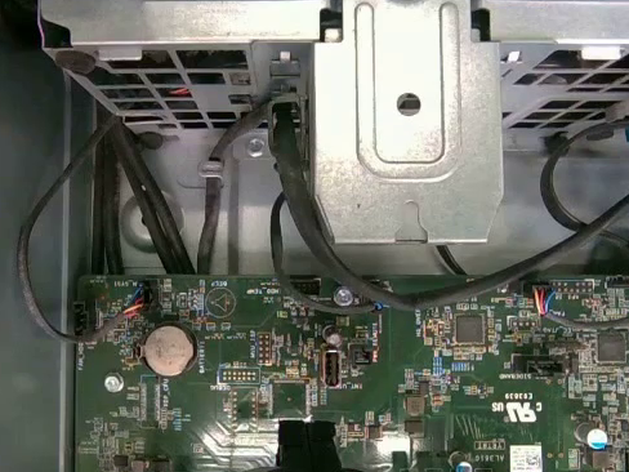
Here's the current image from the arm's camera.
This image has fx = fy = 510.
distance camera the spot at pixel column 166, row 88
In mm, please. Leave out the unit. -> 168
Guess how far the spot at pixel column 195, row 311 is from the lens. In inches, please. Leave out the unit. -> 8.2
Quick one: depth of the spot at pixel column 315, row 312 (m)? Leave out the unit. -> 0.211
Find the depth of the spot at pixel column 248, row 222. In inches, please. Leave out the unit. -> 8.9
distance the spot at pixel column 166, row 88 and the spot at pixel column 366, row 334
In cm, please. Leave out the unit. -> 12.2
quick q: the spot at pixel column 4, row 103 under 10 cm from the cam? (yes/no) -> no
